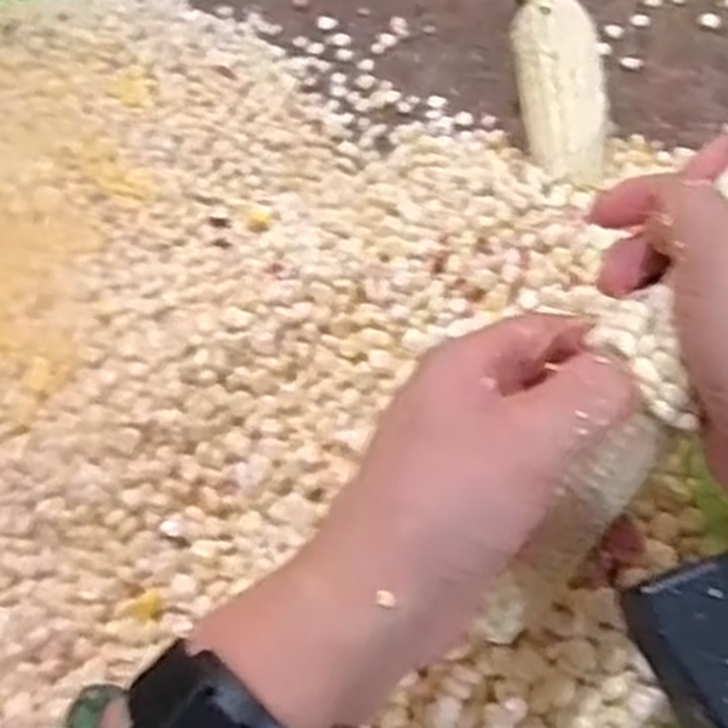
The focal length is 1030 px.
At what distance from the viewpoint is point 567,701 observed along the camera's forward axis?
1.221 feet

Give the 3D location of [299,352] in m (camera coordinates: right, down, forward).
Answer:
(-0.029, -0.006, 0.463)

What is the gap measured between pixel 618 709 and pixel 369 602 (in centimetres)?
12.4

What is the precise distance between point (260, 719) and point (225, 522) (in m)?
0.160

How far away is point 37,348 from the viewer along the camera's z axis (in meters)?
0.509

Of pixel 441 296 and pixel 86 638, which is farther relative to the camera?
pixel 441 296

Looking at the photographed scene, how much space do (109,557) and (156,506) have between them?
0.088ft

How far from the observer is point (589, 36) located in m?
0.565

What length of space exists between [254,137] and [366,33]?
12.6 centimetres

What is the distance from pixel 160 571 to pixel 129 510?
1.12 inches

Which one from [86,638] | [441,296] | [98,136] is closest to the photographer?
[86,638]

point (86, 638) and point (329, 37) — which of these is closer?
point (86, 638)

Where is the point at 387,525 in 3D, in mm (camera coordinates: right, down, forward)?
(7, 43, 289)

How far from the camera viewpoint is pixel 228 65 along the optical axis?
24.21 inches

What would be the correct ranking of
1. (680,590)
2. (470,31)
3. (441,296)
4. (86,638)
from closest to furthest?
(680,590) → (86,638) → (441,296) → (470,31)

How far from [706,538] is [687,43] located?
36.6 centimetres

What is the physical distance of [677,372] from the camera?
1.041ft

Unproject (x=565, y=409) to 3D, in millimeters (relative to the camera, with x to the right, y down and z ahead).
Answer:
(56, 12, 285)

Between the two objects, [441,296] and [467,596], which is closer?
[467,596]

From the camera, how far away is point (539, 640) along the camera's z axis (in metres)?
0.379

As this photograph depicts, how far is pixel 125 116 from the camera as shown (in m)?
0.578

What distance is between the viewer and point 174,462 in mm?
448

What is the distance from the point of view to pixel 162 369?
0.464 metres
